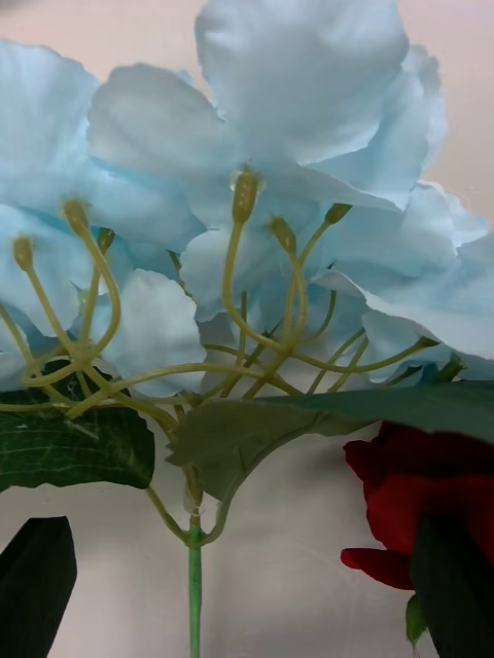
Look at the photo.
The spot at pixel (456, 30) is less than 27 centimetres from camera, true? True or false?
true
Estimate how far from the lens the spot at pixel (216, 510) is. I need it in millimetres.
about 143 millimetres
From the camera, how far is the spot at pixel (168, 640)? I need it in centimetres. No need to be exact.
about 14 centimetres
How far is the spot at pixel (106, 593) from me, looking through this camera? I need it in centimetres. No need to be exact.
about 14 centimetres
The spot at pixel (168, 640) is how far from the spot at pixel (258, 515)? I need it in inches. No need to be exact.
about 2 inches
